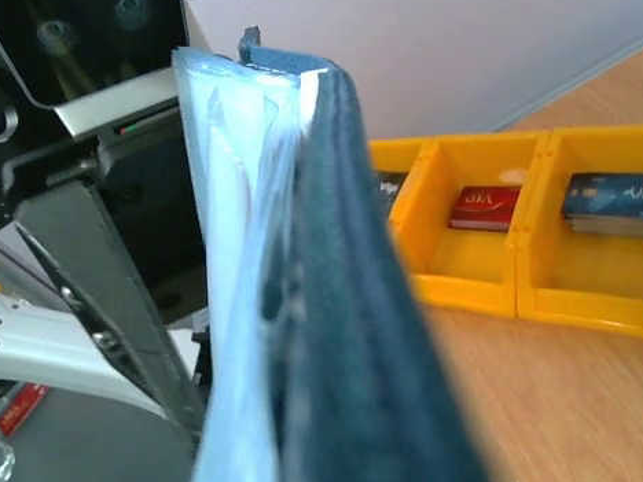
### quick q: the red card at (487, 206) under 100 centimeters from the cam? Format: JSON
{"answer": true}

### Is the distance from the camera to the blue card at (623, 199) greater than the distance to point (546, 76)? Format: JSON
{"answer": false}

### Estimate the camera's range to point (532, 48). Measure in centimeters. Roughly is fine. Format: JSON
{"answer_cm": 69}

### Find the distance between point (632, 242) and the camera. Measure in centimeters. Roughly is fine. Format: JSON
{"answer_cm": 49}

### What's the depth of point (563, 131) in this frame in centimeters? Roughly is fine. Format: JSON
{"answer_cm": 51}

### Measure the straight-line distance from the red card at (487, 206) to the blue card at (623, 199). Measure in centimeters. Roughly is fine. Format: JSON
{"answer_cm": 13}

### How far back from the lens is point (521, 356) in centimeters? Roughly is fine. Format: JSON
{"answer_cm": 48}

